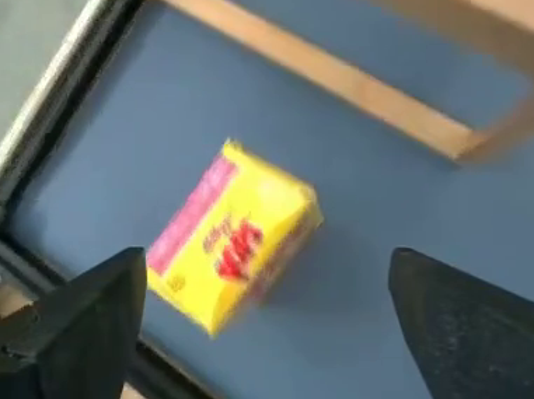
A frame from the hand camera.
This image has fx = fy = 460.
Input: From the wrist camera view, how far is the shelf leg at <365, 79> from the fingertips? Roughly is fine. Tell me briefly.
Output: Around 0.20m, I'd say.
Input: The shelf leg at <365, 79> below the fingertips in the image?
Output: No.
